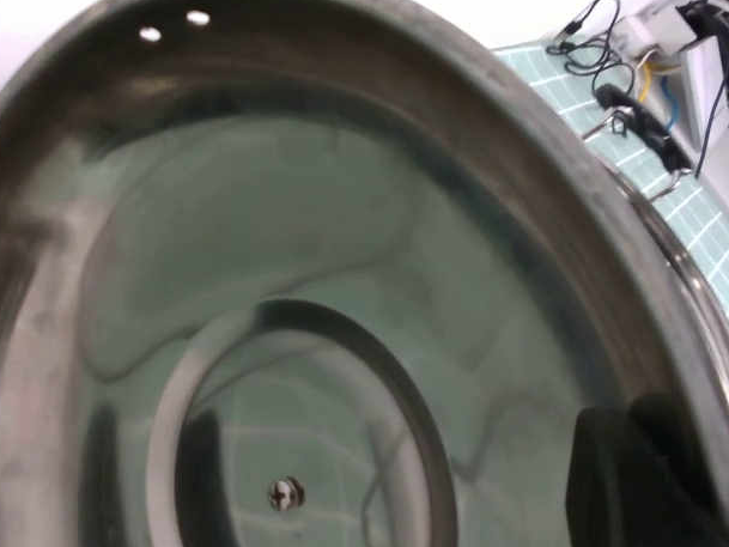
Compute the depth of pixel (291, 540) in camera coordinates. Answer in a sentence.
The camera is separated from pixel (291, 540) by 0.211 meters.
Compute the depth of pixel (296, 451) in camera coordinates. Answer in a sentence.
The camera is separated from pixel (296, 451) by 0.214 meters.
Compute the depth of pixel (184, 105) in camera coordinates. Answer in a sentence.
The camera is separated from pixel (184, 105) by 0.180 meters.
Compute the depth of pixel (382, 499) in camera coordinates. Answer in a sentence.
The camera is separated from pixel (382, 499) by 0.201 meters.
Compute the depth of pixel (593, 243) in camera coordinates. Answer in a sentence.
The camera is separated from pixel (593, 243) by 0.122 meters.
